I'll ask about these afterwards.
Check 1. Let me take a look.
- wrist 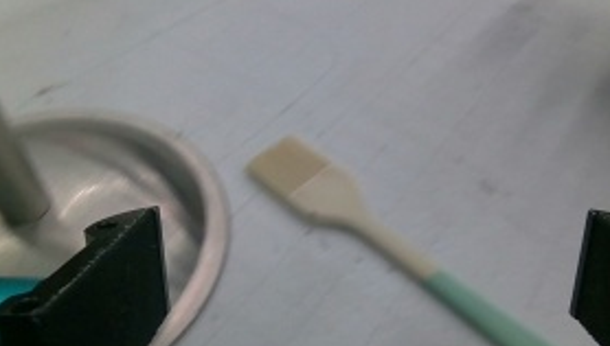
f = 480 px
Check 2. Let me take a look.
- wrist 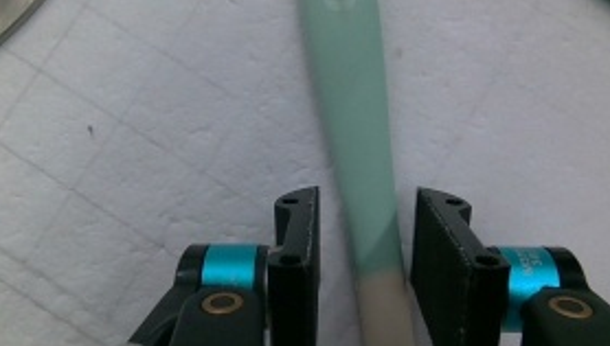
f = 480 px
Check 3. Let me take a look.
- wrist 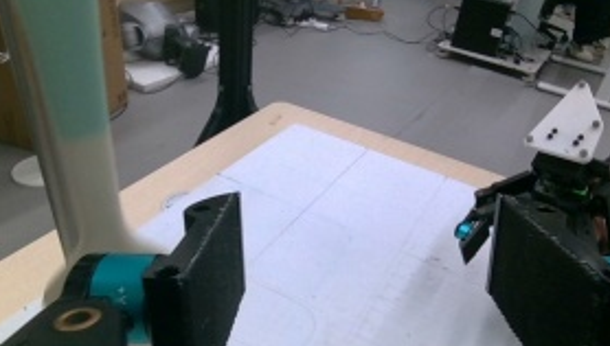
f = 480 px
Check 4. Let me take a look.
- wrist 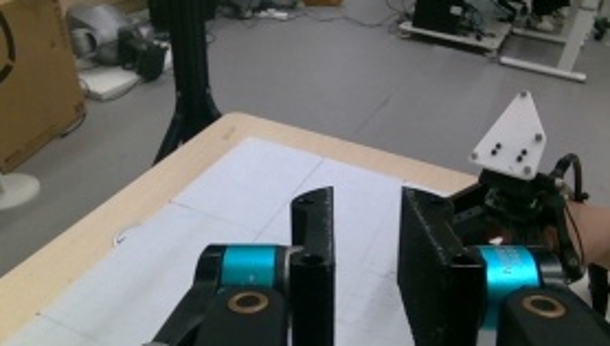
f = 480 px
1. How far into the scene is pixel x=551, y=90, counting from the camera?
2.716 m.
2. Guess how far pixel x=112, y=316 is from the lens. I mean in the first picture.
0.078 m.
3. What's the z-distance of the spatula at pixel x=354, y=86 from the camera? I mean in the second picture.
0.112 m.
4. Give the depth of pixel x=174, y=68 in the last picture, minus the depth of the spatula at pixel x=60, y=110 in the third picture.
1.314 m.
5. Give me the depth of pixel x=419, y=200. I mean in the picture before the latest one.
0.629 m.
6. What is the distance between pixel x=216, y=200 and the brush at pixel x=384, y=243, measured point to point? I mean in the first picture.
0.077 m.
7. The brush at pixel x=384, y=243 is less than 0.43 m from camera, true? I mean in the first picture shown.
Yes.
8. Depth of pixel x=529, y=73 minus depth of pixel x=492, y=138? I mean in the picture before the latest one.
0.789 m.
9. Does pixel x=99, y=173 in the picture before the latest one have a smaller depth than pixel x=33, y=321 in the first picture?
No.
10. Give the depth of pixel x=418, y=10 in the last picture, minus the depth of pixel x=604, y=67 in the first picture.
2.891 m.
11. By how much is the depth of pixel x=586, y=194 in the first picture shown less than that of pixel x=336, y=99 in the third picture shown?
2.265 m.
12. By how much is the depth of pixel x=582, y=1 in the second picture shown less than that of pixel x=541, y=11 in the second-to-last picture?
3.184 m.
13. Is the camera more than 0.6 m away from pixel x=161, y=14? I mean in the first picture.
No.
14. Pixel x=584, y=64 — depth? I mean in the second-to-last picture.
3.546 m.
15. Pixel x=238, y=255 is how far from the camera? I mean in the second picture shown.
0.075 m.
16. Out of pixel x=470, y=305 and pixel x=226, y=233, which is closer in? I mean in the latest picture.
Pixel x=470, y=305.
